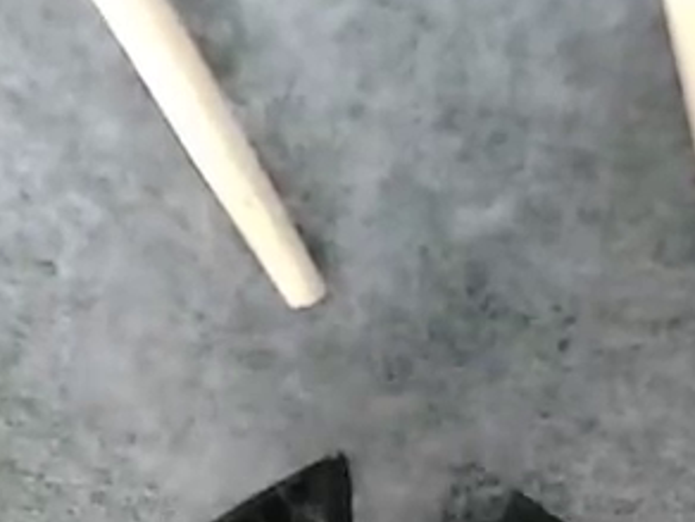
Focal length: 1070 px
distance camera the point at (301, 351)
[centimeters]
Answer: Approx. 13 cm
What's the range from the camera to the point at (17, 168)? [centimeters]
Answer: Approx. 12 cm
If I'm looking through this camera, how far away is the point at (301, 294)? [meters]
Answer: Approx. 0.12 m
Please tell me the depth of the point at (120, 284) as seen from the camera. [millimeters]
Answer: Approx. 127 mm
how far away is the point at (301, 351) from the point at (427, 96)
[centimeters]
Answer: Approx. 4 cm
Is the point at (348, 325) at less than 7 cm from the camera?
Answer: Nope
